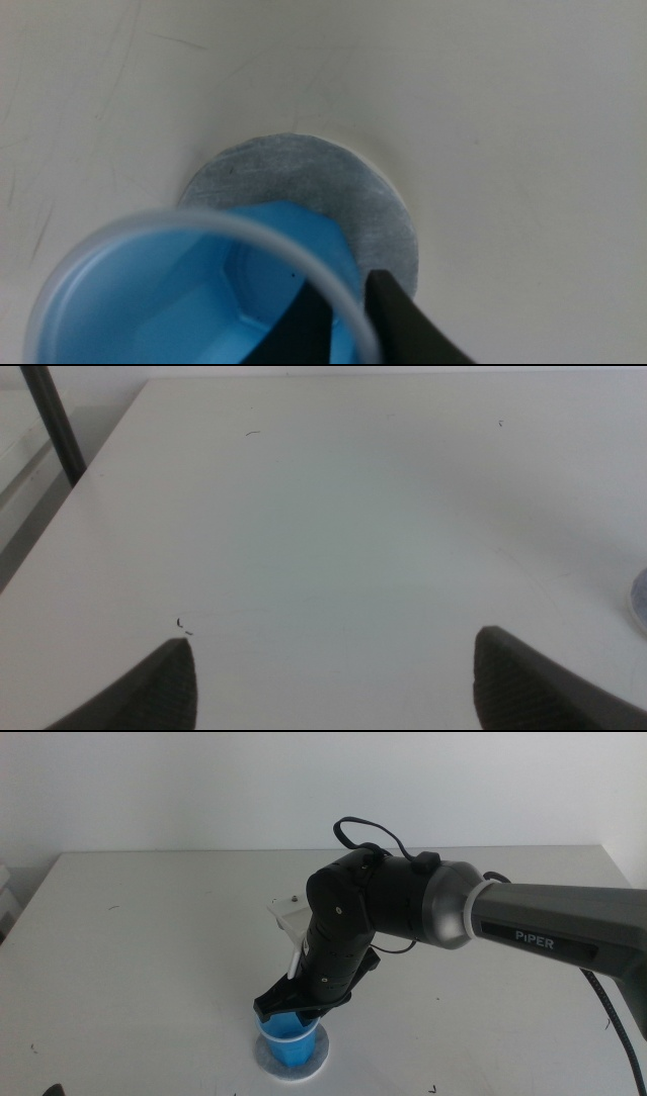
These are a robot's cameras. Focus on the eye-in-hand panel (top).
How far do I shift left or right to line up with the cup located at (173, 294)? Left 2.2 inches.
How much approach distance remains between the fingertips and the cup located at (173, 294)? 1.2 inches.
